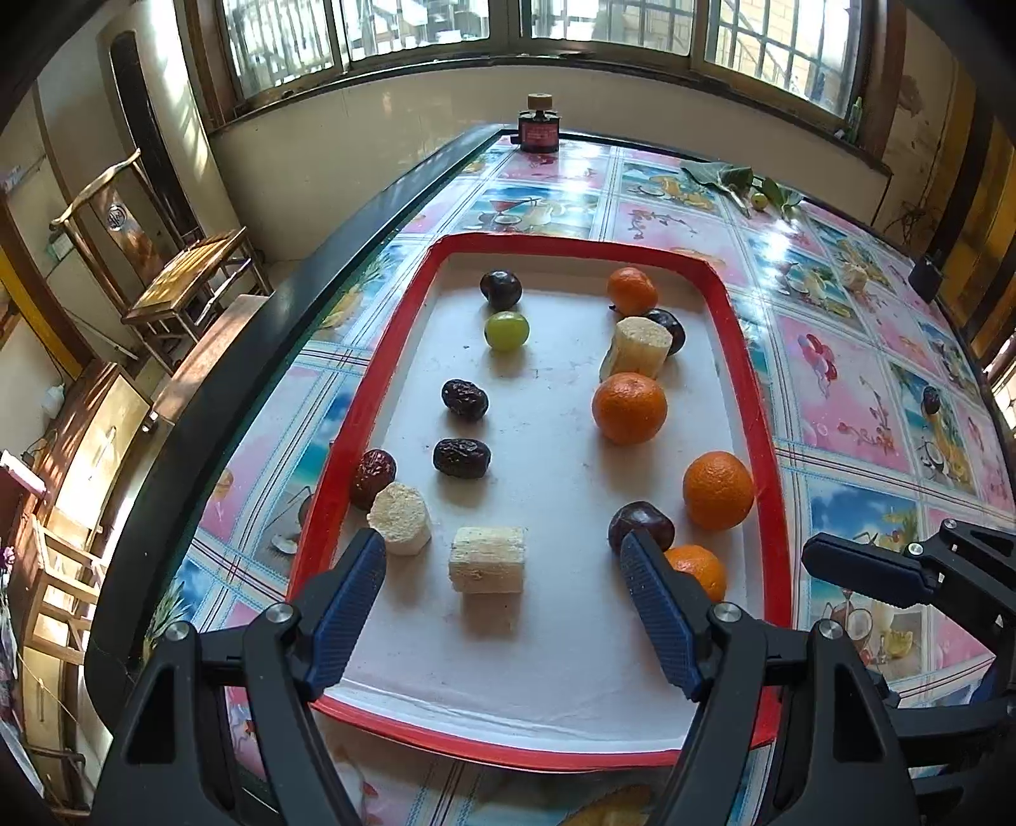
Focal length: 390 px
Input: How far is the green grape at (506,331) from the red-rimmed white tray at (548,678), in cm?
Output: 17.4 cm
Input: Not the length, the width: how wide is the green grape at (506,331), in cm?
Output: 2.5 cm
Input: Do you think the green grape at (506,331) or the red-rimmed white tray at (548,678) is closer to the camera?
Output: The red-rimmed white tray
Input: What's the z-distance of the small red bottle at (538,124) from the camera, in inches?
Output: 16.0 in
